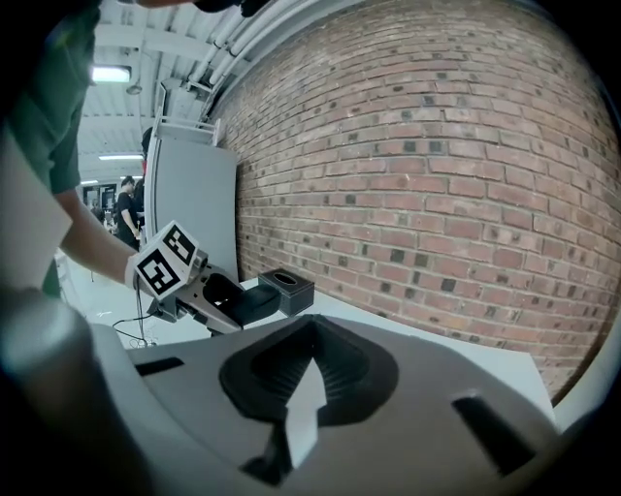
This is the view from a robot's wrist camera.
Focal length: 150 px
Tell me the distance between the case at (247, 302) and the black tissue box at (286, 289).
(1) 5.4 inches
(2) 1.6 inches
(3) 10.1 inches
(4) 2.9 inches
(3)
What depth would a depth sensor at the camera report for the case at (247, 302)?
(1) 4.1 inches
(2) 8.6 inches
(2)
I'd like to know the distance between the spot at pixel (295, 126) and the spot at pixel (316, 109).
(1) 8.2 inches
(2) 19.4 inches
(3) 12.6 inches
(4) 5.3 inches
(4)
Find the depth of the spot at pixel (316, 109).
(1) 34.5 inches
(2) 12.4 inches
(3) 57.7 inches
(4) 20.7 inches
(4)
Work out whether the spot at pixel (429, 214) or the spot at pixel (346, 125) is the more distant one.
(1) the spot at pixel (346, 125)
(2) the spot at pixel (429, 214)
(1)
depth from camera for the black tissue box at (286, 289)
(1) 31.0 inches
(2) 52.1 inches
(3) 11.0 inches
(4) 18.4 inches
(4)
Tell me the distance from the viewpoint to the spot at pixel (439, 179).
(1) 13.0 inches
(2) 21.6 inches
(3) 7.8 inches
(1)
